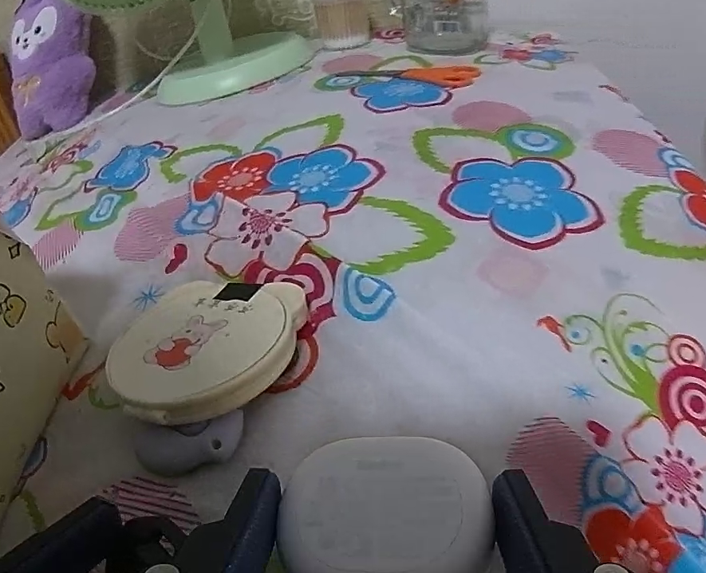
Input: At what distance from the camera does the point at (80, 189) appear? Round it.
Output: 34cm
Input: At what distance from the camera does the point at (705, 421) appear? Round it.
Output: 13cm
Input: At what distance from the camera does the point at (522, 13) appear? Round it.
Output: 51cm
Input: At what distance from the camera does the point at (501, 311) appear? Round it.
Output: 18cm
Input: At what distance from the camera does the point at (43, 265) appear? Round it.
Output: 27cm
Input: At what distance from the camera does the point at (99, 339) appear? Round it.
Output: 21cm
Input: Tell me the distance from the camera to the point at (551, 554). Round it.
Output: 7cm
Input: Distance of the point at (705, 421) relative to the point at (43, 265)? Round it.
Output: 35cm
